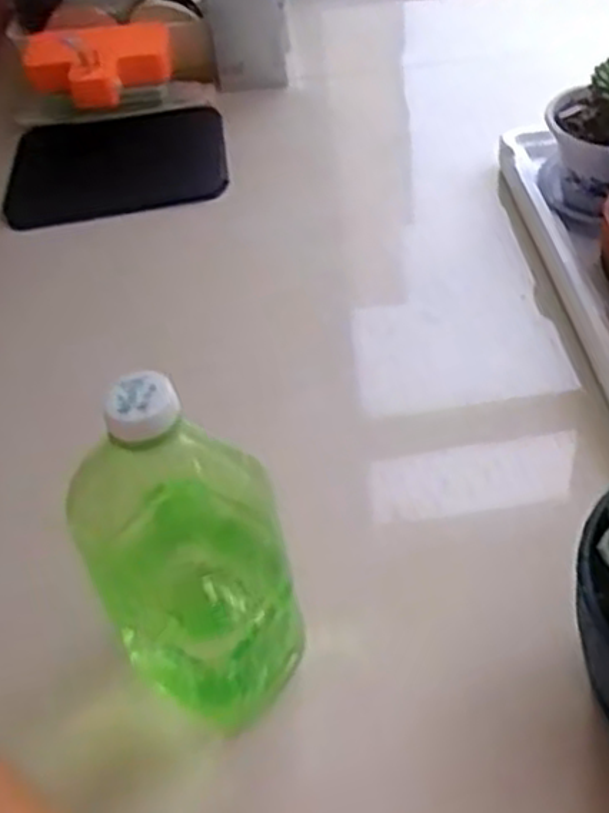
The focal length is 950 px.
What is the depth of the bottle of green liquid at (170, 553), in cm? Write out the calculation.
Edge pixels: (108, 392), (266, 708)
Actual size ≈ 17.5 cm
Size in the image = √((266 − 108)² + (708 − 392)²) = 353 px
Depth = focal length × actual size ÷ size in the image = 950 × 17.5 ÷ 353 = 47.1 cm
